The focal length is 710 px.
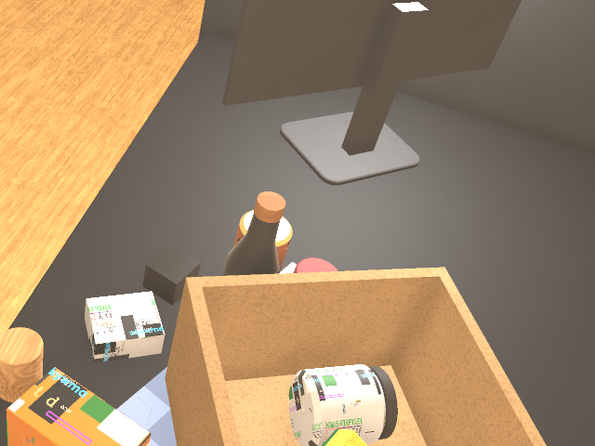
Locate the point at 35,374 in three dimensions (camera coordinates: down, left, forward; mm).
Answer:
(157, 270, 732)

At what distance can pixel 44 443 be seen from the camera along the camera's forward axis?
0.655 meters

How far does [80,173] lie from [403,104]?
1345 millimetres

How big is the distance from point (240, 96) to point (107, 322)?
1.278ft

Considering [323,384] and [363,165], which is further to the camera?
[363,165]

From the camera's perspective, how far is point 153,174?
1.074 metres

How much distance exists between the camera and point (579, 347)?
102.3 centimetres

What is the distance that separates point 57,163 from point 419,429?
1.875m

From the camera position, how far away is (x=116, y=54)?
2.988m

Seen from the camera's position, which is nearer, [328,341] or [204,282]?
[204,282]

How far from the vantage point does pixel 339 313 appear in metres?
0.795

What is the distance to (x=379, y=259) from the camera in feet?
3.467

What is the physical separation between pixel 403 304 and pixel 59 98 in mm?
2176

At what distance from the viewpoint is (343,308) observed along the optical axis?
789 mm

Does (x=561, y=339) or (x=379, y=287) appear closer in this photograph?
(x=379, y=287)

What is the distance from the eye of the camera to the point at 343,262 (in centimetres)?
103.2

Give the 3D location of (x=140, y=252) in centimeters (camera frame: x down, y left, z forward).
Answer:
(3.9, 21.0, 94.8)
